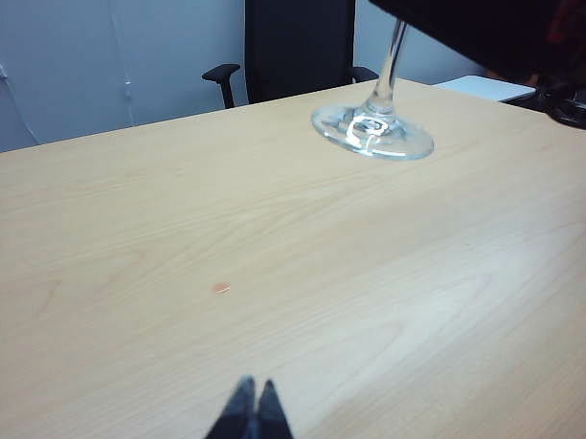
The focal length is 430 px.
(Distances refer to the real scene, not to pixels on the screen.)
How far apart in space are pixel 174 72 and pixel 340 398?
1.832 meters

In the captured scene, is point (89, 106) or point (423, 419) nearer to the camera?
point (423, 419)

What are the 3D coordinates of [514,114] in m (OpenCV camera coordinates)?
(0.374, -0.178, 0.733)

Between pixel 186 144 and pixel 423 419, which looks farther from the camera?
pixel 186 144

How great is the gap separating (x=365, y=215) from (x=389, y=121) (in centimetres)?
30.9

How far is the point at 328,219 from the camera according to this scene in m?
0.447

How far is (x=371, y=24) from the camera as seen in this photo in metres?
2.186

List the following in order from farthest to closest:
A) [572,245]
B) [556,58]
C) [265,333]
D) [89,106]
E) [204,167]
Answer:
[89,106] > [204,167] > [572,245] > [265,333] > [556,58]

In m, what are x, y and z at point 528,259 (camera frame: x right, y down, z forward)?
(0.205, 0.035, 0.378)

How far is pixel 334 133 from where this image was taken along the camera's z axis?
66.9cm

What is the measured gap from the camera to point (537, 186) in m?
0.498

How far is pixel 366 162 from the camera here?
57.2 centimetres

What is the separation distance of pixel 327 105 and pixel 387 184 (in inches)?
13.23

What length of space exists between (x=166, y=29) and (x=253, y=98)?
0.435m

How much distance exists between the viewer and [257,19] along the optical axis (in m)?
1.797

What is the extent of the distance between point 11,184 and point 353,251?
0.429 metres

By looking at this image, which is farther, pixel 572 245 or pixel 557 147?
pixel 557 147

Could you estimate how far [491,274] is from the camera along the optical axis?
1.183 ft

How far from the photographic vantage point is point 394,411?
253mm

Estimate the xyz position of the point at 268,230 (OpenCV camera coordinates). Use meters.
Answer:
(-0.024, 0.011, 0.431)

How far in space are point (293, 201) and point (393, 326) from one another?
0.209 m

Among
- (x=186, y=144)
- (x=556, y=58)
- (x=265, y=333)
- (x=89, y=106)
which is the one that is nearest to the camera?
(x=556, y=58)

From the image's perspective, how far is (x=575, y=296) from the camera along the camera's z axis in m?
0.336
